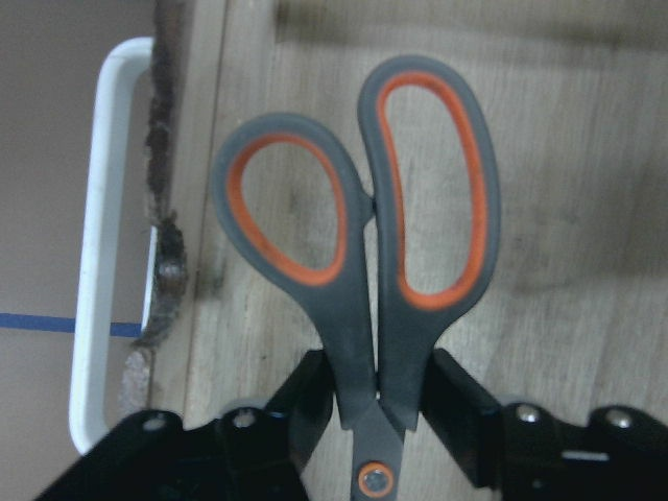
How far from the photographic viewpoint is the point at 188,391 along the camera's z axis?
7.06 inches

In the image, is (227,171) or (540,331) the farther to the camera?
(540,331)

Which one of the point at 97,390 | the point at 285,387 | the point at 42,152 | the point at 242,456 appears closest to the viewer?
the point at 242,456

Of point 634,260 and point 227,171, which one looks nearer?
point 227,171

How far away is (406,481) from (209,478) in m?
0.147

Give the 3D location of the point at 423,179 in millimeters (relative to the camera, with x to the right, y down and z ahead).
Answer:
(37, -31, 212)

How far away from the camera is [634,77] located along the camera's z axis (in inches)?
8.15

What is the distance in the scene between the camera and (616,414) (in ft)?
0.326

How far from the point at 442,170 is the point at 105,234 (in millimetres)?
142

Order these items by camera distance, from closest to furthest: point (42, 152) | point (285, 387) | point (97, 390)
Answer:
point (285, 387) → point (97, 390) → point (42, 152)

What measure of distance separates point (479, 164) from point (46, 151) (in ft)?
0.971

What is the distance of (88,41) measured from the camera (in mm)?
319

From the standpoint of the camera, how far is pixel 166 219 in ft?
0.507

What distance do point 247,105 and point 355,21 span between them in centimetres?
6.4

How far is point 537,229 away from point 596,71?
2.85 inches

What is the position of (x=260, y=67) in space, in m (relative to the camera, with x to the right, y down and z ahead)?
(-0.032, -0.075, 0.198)

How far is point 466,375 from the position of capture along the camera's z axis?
0.398 ft

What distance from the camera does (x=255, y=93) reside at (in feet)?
0.653

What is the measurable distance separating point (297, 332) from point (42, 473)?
23.7 centimetres

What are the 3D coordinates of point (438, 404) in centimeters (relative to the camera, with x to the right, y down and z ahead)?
(2.6, 4.0, 12.6)

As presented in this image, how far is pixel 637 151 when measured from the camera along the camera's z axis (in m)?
0.208

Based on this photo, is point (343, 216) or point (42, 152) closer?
point (343, 216)

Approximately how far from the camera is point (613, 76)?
0.207 metres
